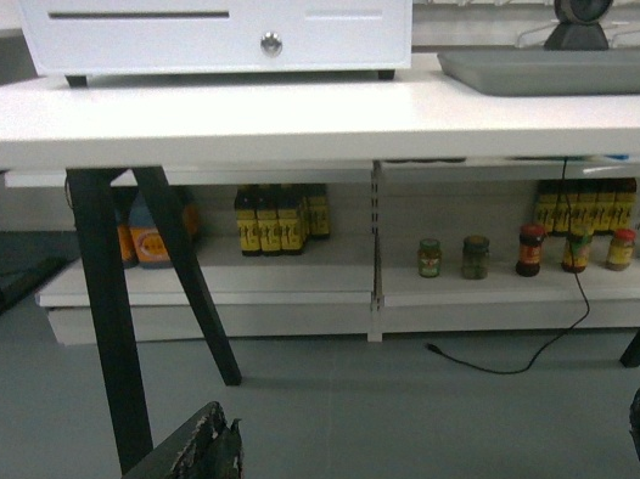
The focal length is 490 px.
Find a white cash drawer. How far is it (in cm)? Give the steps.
Pixel: (214, 32)
Edges: (26, 40), (410, 40)
Apparent size = 410 - 26 = 384 px
Physical size: about 39.4 cm
Depth = focal length * physical size / apparent size = 490 * 39.4 / 384 = 50.3 cm
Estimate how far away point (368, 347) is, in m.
1.387
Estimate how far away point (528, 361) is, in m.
1.328
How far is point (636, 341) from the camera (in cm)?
124.4
